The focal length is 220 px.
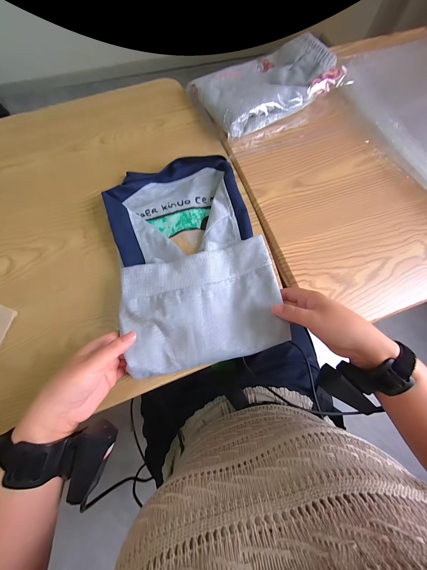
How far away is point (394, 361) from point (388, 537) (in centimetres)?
15.1

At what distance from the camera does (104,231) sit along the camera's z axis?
0.385m

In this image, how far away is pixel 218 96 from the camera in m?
0.420

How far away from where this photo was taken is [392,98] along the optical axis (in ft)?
1.472

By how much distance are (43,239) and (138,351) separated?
0.897 ft

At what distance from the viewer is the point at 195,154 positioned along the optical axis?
1.412 feet

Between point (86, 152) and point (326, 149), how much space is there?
47.1cm

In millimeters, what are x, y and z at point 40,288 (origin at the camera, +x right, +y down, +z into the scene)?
(-278, 5, 350)

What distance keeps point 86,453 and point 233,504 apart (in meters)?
0.161

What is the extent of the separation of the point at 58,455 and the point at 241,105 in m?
0.569

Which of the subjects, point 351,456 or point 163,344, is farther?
point 163,344

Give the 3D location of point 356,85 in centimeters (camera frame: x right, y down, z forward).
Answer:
(29.2, -40.7, 44.4)

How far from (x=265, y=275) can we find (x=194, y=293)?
0.347 ft

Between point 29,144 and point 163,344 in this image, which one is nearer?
point 163,344

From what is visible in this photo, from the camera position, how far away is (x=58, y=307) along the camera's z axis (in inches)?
13.48

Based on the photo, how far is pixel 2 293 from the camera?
0.345 m

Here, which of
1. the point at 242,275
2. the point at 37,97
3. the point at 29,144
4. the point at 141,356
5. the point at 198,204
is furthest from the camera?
the point at 37,97

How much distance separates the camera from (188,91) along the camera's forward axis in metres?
0.459

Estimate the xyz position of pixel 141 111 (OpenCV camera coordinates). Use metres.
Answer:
(-0.153, -0.366, 0.460)

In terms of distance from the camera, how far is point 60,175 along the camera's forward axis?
404mm

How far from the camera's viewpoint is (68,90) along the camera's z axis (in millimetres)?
1563

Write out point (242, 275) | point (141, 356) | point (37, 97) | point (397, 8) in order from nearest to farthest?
1. point (141, 356)
2. point (242, 275)
3. point (397, 8)
4. point (37, 97)
